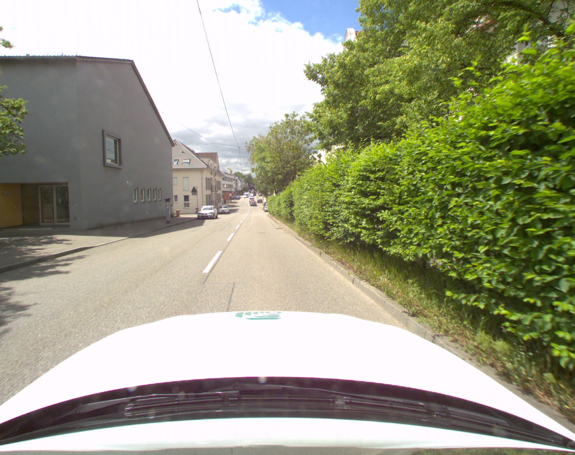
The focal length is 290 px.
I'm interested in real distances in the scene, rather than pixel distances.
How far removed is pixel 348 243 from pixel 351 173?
6.69 feet

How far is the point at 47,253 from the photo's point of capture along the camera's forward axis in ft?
27.6

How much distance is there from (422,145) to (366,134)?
6.82 meters

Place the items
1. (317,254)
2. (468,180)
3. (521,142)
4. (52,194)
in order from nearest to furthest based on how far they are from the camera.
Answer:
(521,142) → (468,180) → (317,254) → (52,194)

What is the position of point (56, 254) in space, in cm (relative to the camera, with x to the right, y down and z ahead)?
(-720, 86, 826)

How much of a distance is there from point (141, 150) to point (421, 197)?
2586 cm

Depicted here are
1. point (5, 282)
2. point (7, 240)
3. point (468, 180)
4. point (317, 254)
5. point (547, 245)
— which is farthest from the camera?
point (7, 240)

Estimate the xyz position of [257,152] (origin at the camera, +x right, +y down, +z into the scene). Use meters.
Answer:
(-3.41, -8.04, 30.17)

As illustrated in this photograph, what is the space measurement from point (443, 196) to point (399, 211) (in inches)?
38.8

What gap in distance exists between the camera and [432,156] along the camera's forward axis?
332cm

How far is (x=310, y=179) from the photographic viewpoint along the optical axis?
31.7 feet

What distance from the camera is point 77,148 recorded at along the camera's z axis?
14859mm

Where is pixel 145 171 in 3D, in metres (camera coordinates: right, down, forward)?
(-13.22, -5.08, 24.84)

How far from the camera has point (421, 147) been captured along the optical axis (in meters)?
3.69

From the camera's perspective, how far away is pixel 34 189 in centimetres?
1765

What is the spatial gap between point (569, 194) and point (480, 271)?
0.88 m

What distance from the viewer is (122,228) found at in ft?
56.2

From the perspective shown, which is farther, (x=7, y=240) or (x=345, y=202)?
(x=7, y=240)

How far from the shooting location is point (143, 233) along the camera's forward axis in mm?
15317

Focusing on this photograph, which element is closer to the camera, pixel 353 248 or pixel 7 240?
pixel 353 248

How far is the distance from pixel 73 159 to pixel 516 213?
62.9ft

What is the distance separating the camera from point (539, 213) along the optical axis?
2159 millimetres

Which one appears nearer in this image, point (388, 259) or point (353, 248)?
point (388, 259)
